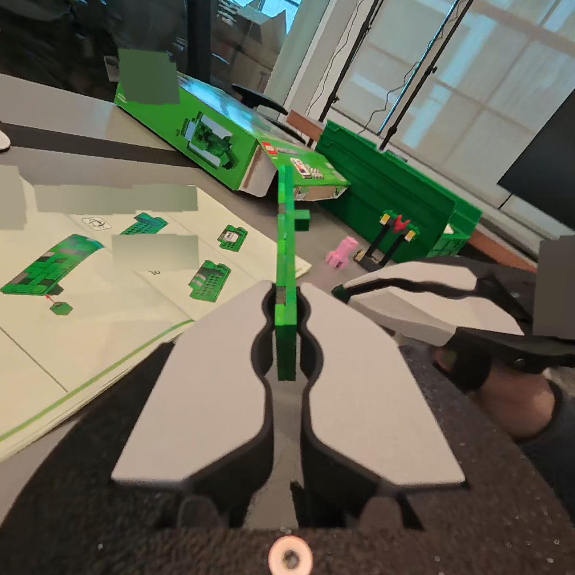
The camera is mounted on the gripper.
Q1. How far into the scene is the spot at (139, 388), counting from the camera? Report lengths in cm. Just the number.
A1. 8.0

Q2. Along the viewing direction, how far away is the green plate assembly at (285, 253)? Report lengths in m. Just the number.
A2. 0.126

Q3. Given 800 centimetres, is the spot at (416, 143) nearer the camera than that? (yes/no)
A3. yes

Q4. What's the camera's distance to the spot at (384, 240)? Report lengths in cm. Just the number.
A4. 62.2

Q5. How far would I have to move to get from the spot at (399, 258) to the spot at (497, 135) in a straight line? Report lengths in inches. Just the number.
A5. 153.8

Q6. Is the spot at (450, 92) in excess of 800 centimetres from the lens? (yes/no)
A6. no

